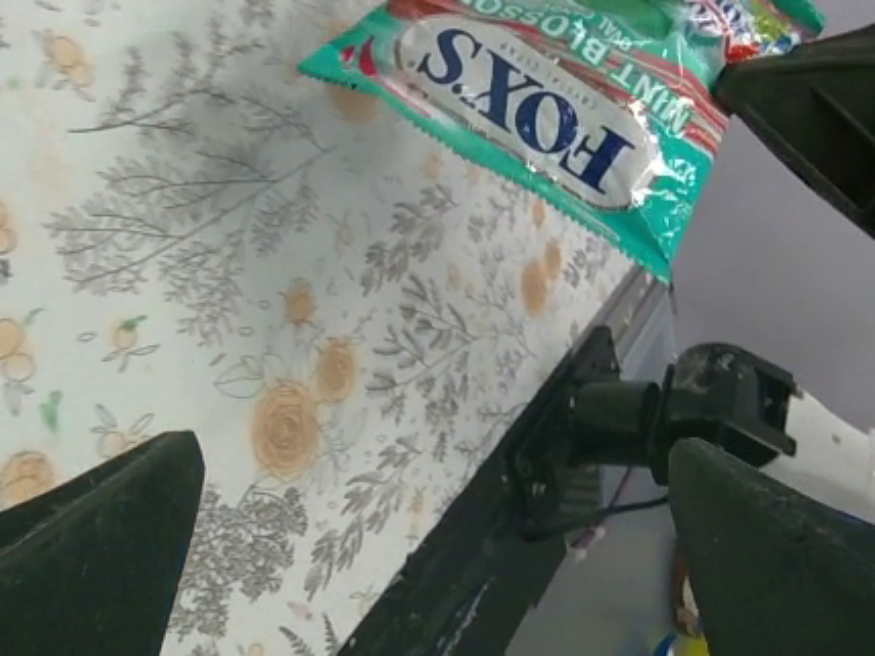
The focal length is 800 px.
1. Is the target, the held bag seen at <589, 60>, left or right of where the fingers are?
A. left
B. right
B. right
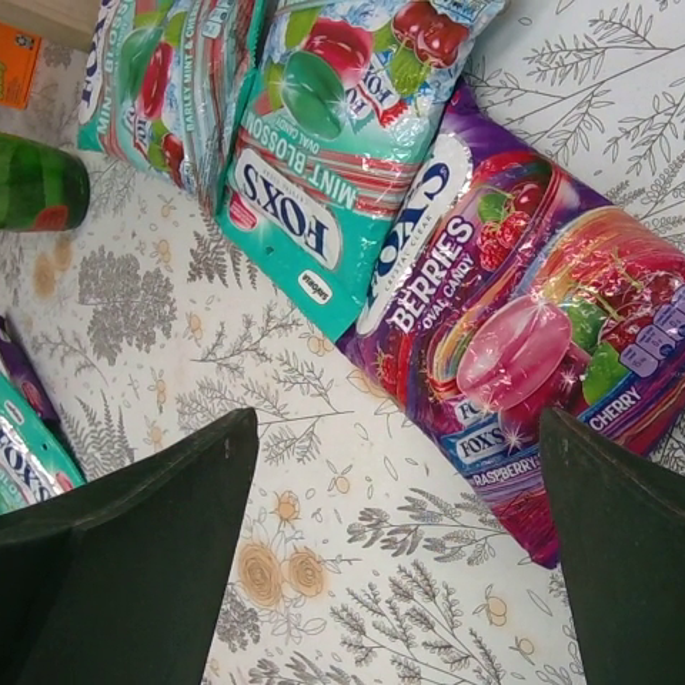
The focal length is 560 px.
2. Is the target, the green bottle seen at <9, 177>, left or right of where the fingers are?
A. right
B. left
B. left
